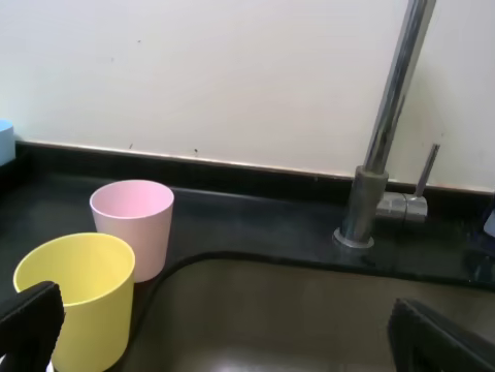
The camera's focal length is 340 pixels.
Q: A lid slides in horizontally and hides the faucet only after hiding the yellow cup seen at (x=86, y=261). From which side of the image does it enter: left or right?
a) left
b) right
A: a
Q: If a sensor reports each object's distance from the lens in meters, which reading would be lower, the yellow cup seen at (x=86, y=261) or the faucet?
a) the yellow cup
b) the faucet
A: a
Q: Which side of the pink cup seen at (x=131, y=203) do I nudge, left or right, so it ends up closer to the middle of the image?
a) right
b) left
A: b
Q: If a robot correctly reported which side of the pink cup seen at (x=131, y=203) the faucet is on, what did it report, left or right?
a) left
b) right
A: b
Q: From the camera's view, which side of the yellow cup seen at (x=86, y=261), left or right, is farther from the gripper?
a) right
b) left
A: b
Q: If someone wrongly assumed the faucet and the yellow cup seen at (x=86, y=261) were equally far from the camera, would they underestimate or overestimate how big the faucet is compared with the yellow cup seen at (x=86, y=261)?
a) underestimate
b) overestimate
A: a
